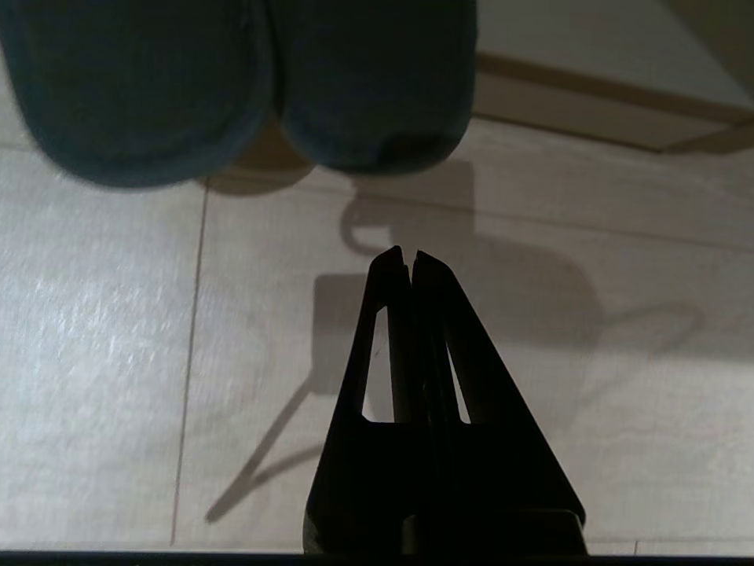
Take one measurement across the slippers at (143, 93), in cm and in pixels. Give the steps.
Physical size ≈ 7.3 cm
Endpoints: (15, 93), (272, 93)
Apparent size = 272 - 15 = 257 px
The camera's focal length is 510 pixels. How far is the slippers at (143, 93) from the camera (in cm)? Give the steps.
Distance = focal length × physical size / apparent size = 510 × 7.3 / 257 = 14.5 cm
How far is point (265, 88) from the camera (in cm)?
15.6
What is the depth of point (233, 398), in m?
0.253
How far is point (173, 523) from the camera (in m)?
0.250
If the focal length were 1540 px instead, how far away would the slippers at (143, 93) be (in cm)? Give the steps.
Distance = focal length × physical size / apparent size = 1540 × 7.3 / 257 = 43.7 cm
